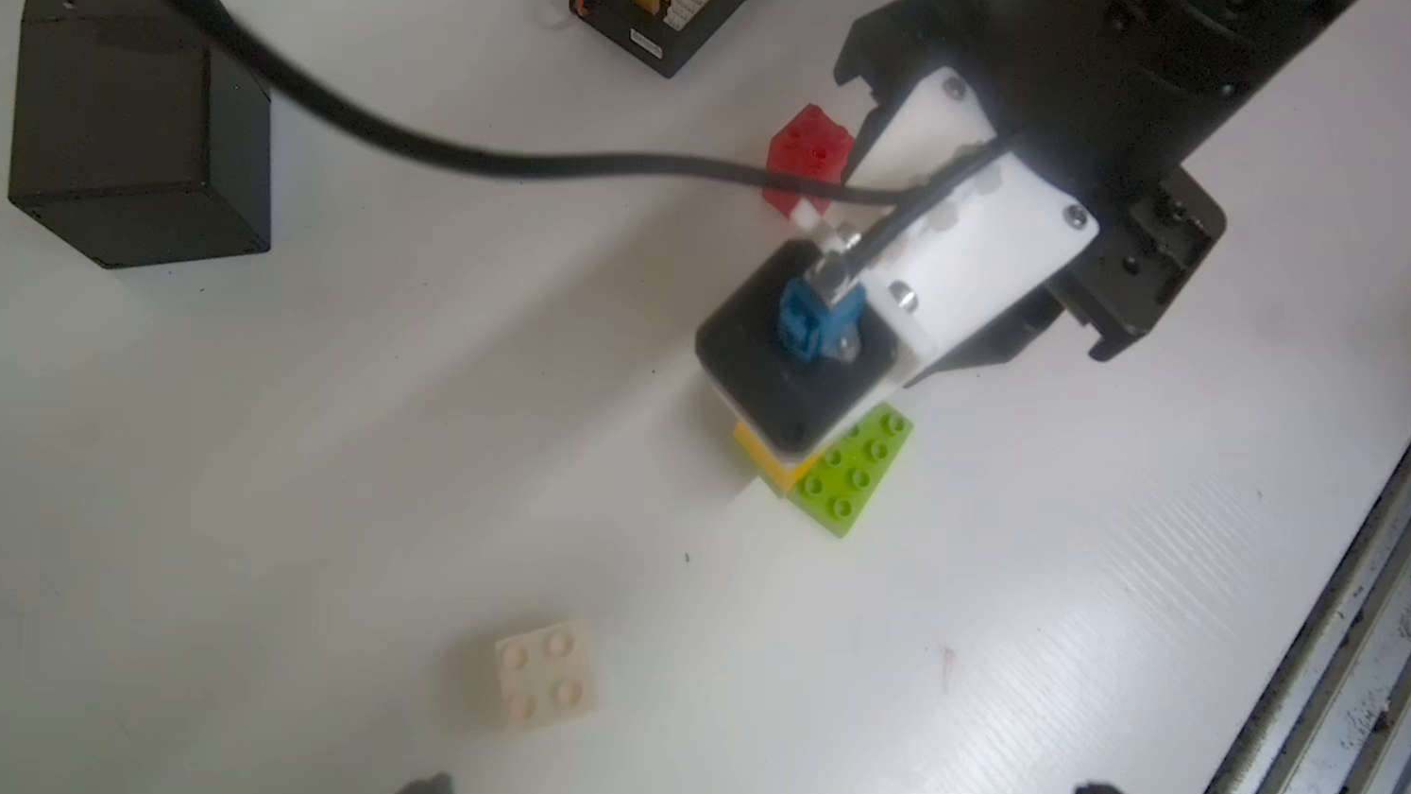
Query: the white brick how wide
I need it in centimeters. Round it.
Result: about 3 centimetres
Query: Can you tell how far the closed black box is from the camera in centimeters? Round it.
Result: about 25 centimetres
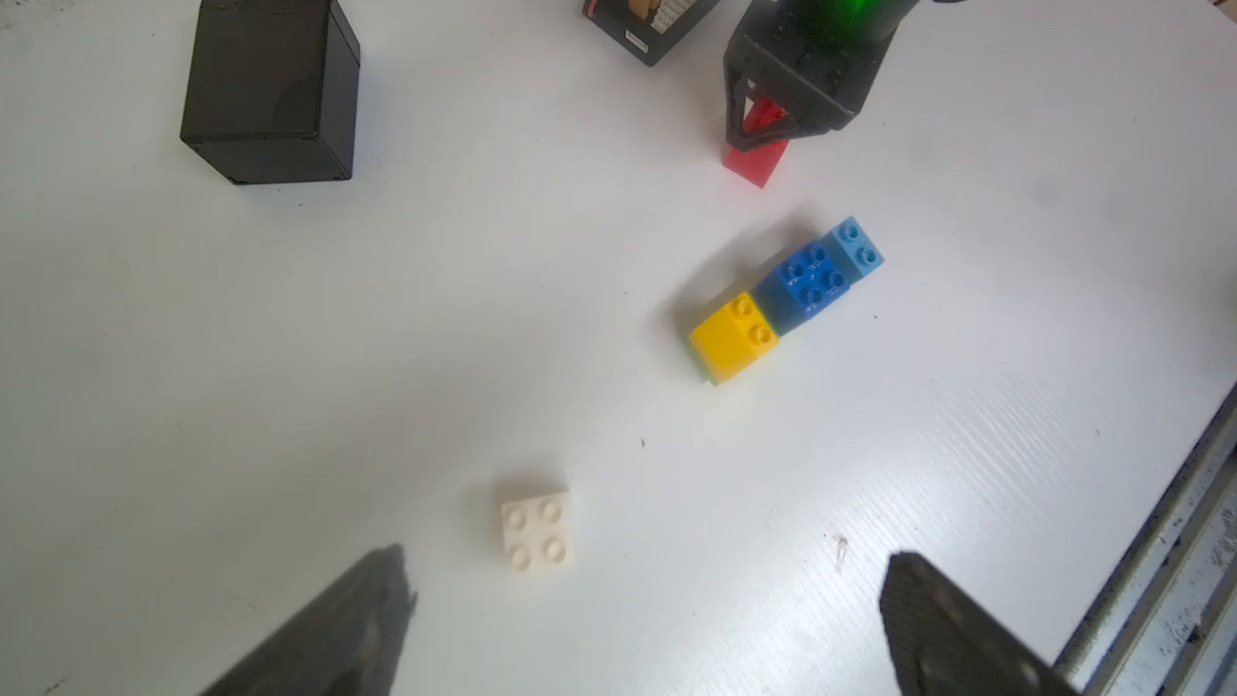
Query: Can you tell how far the white brick is from the camera in centimeters? Round it.
Result: about 23 centimetres
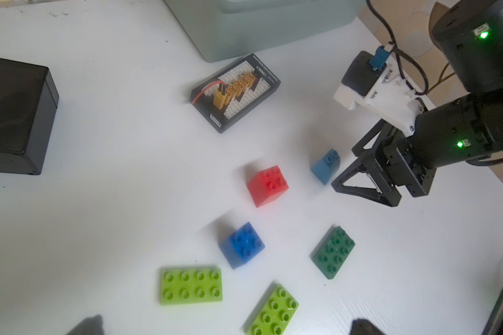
Query: Can you tell how far the lime brick is from the camera in centimeters? Round it.
Result: about 26 centimetres
